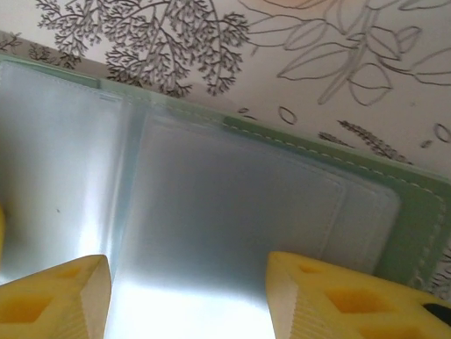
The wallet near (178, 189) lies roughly 2.4 centimeters from the fingertips.
